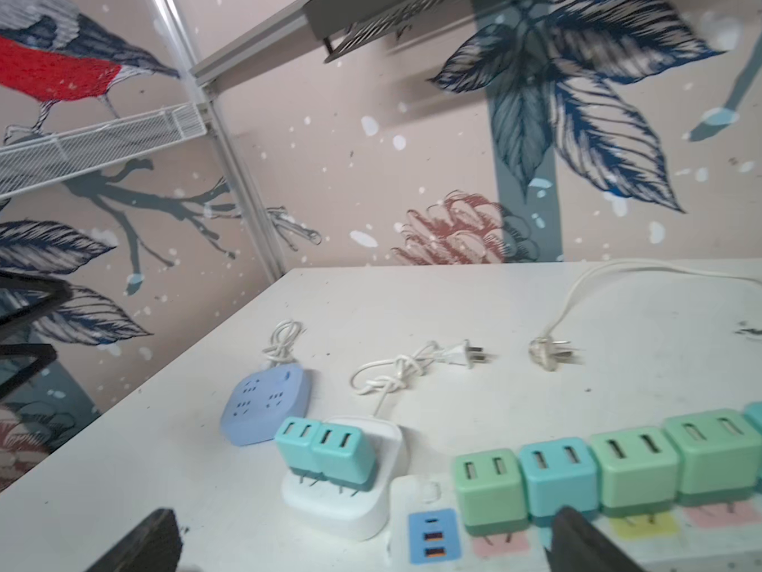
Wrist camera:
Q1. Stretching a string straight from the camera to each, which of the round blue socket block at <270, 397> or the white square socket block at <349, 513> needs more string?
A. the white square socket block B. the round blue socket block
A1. B.

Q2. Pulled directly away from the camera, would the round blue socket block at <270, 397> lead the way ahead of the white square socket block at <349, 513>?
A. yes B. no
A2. A.

